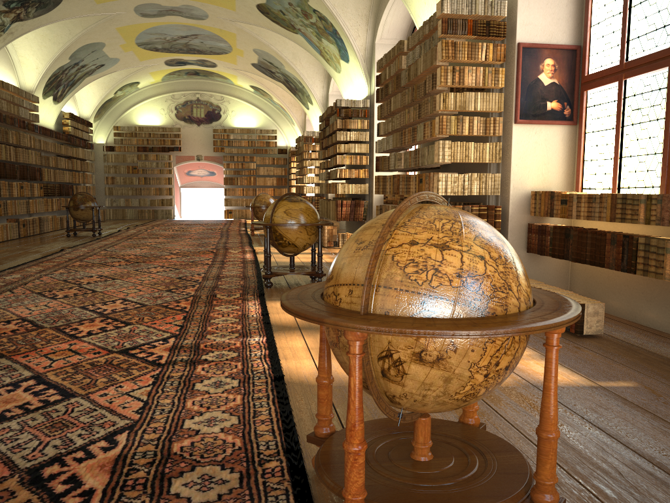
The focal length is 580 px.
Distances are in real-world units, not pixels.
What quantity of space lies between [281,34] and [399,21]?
589 centimetres

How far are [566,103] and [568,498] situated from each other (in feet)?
19.8

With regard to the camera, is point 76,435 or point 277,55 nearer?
point 76,435

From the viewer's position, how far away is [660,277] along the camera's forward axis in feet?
17.2

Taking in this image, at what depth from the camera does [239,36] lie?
2139 cm

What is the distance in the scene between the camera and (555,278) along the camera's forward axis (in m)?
7.80

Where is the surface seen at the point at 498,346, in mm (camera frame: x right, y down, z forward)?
(617, 314, 2194)

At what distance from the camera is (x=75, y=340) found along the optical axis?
5.53m

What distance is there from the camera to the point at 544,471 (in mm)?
2293

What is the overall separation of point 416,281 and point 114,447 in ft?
6.87

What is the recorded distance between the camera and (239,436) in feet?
11.1

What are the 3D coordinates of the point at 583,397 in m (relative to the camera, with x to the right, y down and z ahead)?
(1.76, 0.95, 4.11)

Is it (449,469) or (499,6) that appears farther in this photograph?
(499,6)

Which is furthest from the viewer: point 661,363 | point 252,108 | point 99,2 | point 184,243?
point 252,108

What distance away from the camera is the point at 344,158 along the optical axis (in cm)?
1503

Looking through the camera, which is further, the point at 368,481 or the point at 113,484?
the point at 113,484

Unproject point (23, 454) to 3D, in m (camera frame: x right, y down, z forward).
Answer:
(-1.68, 1.03, 3.13)

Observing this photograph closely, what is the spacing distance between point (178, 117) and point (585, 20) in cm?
2702

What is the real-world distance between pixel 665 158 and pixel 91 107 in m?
28.0

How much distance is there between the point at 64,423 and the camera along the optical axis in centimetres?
357

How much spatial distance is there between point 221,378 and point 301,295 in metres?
2.07

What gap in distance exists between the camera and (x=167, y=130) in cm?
3038

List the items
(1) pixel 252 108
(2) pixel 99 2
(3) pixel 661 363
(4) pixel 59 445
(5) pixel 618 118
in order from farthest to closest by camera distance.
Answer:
(1) pixel 252 108, (2) pixel 99 2, (5) pixel 618 118, (3) pixel 661 363, (4) pixel 59 445
